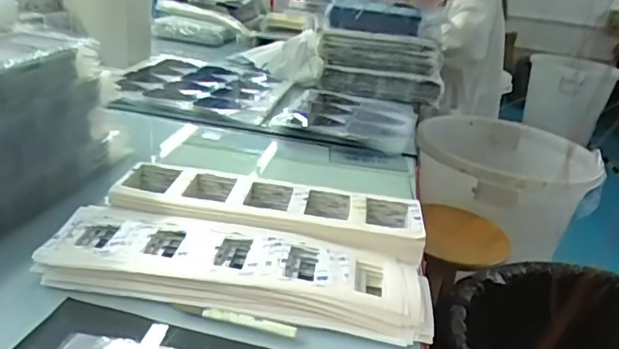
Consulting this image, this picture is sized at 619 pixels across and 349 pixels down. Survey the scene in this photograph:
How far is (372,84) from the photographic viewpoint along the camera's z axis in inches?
49.82

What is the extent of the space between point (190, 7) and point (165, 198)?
1358mm

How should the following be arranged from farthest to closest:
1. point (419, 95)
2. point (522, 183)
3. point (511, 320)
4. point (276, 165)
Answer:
point (522, 183) > point (419, 95) > point (511, 320) > point (276, 165)

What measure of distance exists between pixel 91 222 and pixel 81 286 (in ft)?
0.255

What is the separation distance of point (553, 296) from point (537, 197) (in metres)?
0.646

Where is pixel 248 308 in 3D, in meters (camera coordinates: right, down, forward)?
(-0.050, 0.109, 0.453)

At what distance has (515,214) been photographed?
62.44 inches

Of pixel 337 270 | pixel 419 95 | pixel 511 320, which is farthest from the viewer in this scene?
pixel 419 95

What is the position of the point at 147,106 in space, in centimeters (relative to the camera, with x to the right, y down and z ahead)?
(-27.0, -11.4, 92.8)

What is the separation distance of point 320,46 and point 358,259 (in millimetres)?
889

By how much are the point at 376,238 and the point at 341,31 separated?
0.938 meters

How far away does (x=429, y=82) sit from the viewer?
130.0 centimetres

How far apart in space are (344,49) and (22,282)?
1.018 m

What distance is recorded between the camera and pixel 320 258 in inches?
20.17

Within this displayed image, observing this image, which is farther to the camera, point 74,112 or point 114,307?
point 74,112

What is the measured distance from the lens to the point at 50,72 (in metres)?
0.556

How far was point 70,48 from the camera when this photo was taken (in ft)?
1.981

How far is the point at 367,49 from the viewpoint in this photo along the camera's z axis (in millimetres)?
1387

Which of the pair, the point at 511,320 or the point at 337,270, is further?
the point at 511,320

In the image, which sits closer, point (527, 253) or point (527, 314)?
point (527, 314)

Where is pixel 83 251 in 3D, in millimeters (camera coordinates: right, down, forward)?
(-192, 66, 473)

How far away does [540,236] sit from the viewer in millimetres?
1712

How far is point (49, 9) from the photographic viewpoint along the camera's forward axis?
3.460 ft
